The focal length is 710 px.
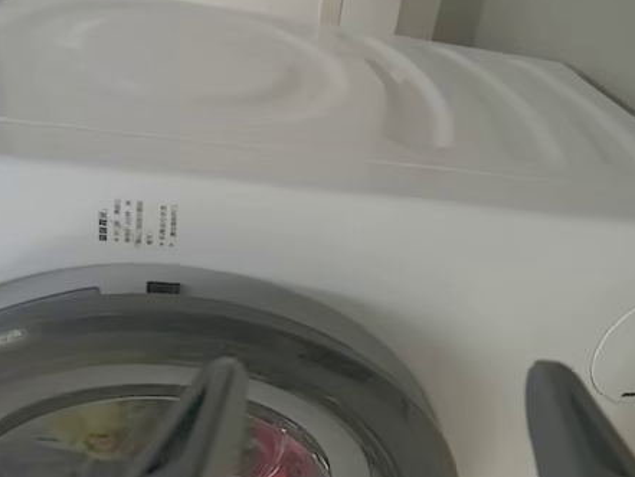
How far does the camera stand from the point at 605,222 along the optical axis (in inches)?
17.70

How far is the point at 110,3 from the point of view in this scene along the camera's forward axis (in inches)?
25.25

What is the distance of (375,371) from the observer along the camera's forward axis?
0.432 meters

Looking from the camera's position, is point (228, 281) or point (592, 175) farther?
point (592, 175)

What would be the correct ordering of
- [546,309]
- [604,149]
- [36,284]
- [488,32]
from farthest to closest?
[488,32], [604,149], [546,309], [36,284]

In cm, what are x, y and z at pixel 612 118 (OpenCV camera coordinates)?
(27.3, -10.9, 63.6)

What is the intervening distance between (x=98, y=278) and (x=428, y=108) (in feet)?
0.960

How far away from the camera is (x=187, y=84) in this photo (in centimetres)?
51.2

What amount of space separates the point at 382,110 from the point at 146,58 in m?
0.182

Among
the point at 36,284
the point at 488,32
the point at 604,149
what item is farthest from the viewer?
the point at 488,32

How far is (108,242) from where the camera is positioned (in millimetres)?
415

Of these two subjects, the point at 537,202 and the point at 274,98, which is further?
the point at 274,98

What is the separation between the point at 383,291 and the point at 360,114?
14.6cm

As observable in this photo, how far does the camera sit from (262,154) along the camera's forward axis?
43.9 centimetres

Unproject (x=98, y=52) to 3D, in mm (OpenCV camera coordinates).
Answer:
(-160, -135, 533)

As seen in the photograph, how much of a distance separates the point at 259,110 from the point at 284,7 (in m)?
0.746

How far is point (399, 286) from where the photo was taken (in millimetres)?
453

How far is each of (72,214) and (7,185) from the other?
0.036 m

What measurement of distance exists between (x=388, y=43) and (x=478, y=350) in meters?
0.352

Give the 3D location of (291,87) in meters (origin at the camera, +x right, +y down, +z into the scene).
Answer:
(-0.019, -0.114, 0.547)

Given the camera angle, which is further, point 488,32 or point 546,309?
point 488,32

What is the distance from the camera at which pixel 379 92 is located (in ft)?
1.877

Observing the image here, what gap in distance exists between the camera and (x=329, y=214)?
1.376 feet
